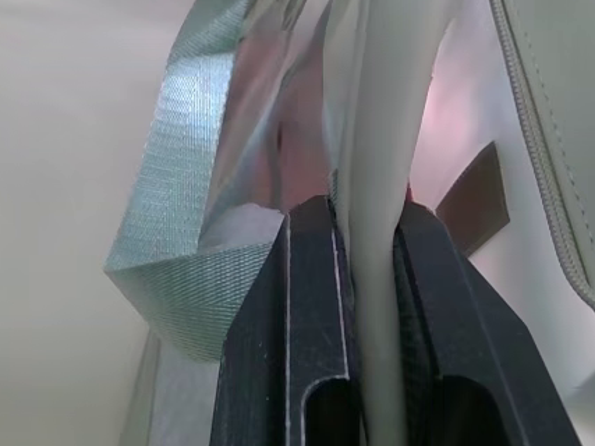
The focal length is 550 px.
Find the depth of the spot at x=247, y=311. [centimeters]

Approximately 6.7 cm.

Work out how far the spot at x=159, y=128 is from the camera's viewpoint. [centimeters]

Looks like 14.0 cm.

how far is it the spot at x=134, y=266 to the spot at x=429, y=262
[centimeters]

Straight line: 6.6 cm.

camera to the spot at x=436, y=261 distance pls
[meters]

About 0.068 m from the camera.

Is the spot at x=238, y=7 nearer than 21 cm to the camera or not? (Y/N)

Y.

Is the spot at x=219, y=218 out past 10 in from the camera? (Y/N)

N.

